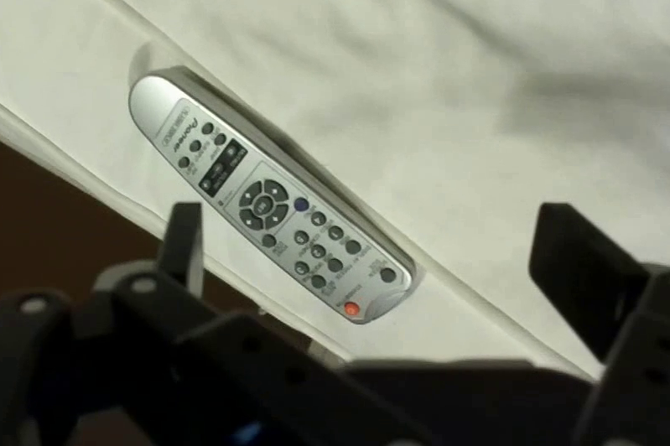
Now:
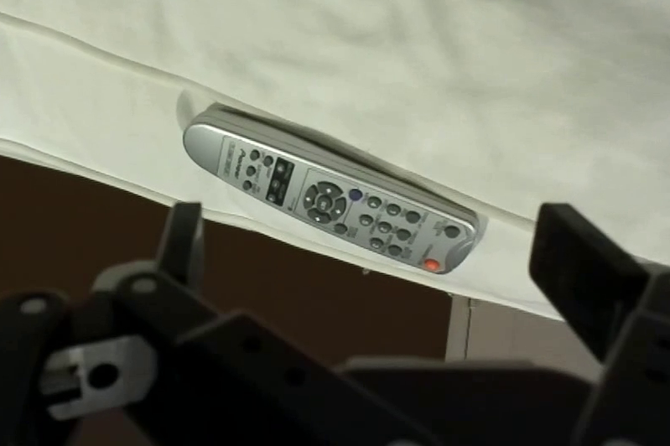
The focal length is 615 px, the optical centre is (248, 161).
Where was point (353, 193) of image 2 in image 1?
[299, 202]
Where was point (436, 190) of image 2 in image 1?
[382, 228]
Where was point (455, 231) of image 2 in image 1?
[391, 276]
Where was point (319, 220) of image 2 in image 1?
[250, 224]
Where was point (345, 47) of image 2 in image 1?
[340, 50]
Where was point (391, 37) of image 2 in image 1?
[388, 55]
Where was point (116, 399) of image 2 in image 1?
on the gripper
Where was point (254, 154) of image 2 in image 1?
[207, 128]
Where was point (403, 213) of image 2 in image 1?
[344, 240]
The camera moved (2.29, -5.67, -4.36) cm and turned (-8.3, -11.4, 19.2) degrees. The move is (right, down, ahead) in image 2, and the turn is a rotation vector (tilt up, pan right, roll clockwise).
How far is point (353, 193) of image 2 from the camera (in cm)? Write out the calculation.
In image 1: (299, 202)
Lens distortion: small
Without the rotation = (299, 202) rotated by (8.3, 11.4, -19.2) degrees = (420, 73)
Shift in y = 73 - 193 = -120 px
Pixels from centre = 73 - 161 = -88 px
Depth = (focal length * move down - pixels from centre * move ahead) / shift = (615 * (-5.67) - (-88) * (-4.36)) / (-120) = (-3487.05 - 383.68) / (-120) = -3870.73 / (-120) = 32.3 cm
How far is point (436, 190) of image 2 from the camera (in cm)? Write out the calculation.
In image 1: (382, 228)
Lens distortion: small
Without the rotation = (382, 228) rotated by (8.3, 11.4, -19.2) degrees = (516, 69)
Shift in y = 69 - 190 = -121 px
Pixels from centre = 69 - 161 = -92 px
Depth = (focal length * move down - pixels from centre * move ahead) / shift = (615 * (-5.67) - (-92) * (-4.36)) / (-121) = (-3487.05 - 401.12) / (-121) = -3888.17 / (-121) = 32.1 cm
